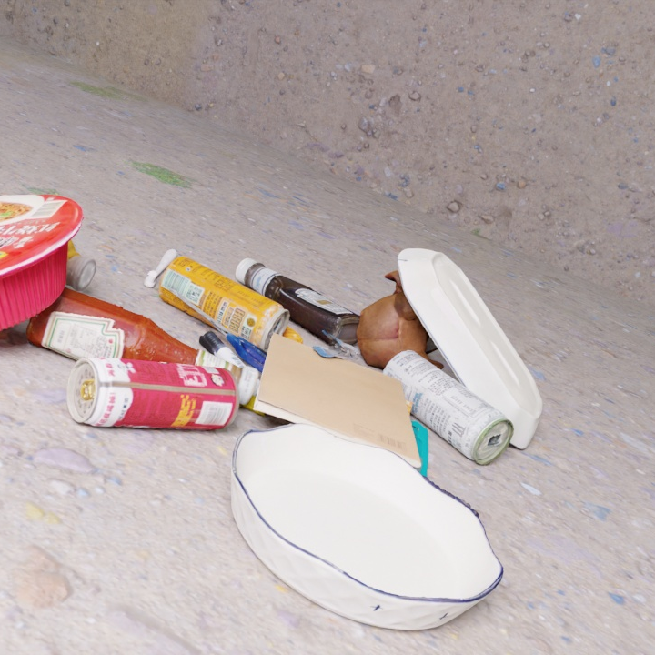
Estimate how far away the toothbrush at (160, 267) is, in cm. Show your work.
Edges: (174, 249), (145, 286)
True size across the line of sight: about 6.1 cm
Size in pixels = sqrt((174 - 145)^2 + (286 - 249)^2) = 47 px
Focal length: about 830 px
Depth = focal length * true size / size in pixels = 830 * 6.1 / 47 = 107.7 cm
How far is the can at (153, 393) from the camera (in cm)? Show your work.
Edges: (67, 391), (236, 396)
True size across the line of sight: about 13.6 cm
Size in pixels = sqrt((236 - 67)^2 + (396 - 391)^2) = 169 px
Depth = focal length * true size / size in pixels = 830 * 13.6 / 169 = 66.8 cm
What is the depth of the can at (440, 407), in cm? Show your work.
Edges: (387, 362), (504, 450)
True size across the line of sight: about 15.6 cm
Size in pixels = sqrt((504 - 387)^2 + (450 - 362)^2) = 146 px
Depth = focal length * true size / size in pixels = 830 * 15.6 / 146 = 88.7 cm
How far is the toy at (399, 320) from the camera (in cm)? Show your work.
Edges: (396, 270), (442, 367)
True size across the line of sight: about 13.7 cm
Size in pixels = sqrt((442 - 396)^2 + (367 - 270)^2) = 107 px
Depth = focal length * true size / size in pixels = 830 * 13.7 / 107 = 106.3 cm
